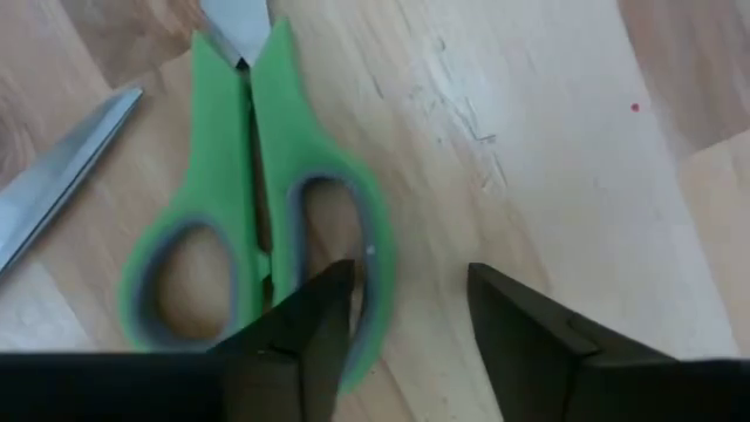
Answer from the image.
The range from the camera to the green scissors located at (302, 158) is 101 millimeters.
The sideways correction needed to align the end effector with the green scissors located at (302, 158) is 30 millimeters left.
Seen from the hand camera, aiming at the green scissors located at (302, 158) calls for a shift up.
